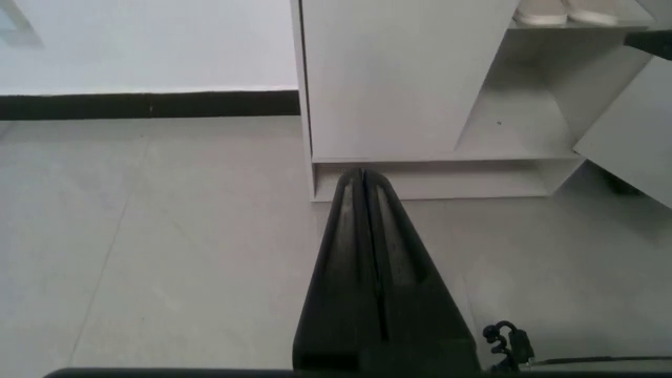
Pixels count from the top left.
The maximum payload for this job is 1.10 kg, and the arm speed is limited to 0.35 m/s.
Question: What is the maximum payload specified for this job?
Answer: The maximum payload specified for this job is 1.10 kg.

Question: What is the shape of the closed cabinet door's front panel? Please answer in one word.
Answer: Rectangular

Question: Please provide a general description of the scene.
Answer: The view looks down past a black gripper towards a pale floor and a white wall with a dark baseboard. A white cabinet stands against the wall, with one side open to reveal its shelves and a pair of pale shoes or slippers near the top right. A small dark object with a cable is visible near the bottom right.

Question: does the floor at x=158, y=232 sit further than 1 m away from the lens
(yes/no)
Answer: No.

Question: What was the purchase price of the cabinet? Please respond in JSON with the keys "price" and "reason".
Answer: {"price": null, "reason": "The purchase price of the cabinet cannot be determined from a photo."}

